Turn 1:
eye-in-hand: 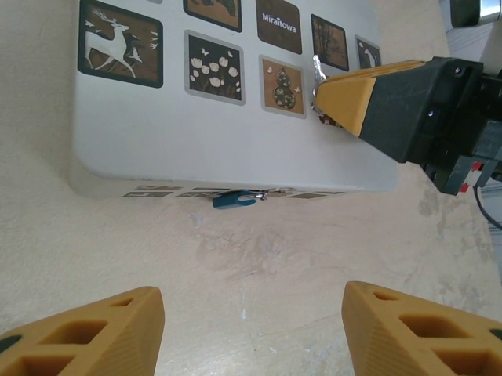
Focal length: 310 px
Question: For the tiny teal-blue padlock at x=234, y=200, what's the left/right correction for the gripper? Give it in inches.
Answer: Left 0.5 inches

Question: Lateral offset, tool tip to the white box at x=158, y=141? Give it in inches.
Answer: Left 1.8 inches

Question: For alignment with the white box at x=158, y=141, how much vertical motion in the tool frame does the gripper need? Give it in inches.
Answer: Up 1.0 inches

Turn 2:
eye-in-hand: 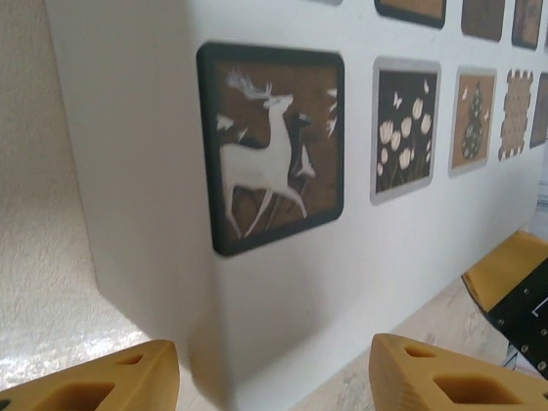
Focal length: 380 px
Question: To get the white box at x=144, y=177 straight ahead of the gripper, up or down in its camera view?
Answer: Up

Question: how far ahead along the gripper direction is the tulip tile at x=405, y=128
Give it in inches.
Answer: 1.7 inches

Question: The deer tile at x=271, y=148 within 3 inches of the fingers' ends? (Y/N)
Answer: Y

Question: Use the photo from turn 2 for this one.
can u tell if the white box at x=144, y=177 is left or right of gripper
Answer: Left

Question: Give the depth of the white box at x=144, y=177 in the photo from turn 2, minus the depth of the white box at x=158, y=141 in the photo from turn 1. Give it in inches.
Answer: -2.4 inches

